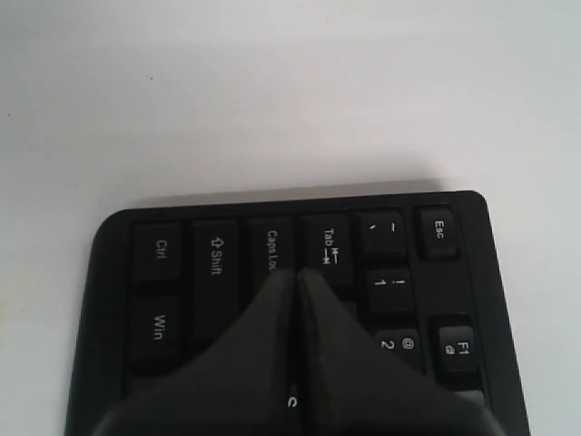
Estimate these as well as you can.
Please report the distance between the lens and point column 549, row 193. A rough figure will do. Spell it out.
Eighteen centimetres.
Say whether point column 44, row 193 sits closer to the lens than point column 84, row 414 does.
No.
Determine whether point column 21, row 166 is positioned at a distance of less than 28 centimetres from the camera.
Yes.
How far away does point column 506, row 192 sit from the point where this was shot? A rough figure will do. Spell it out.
Eighteen centimetres.
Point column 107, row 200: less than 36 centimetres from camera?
Yes.
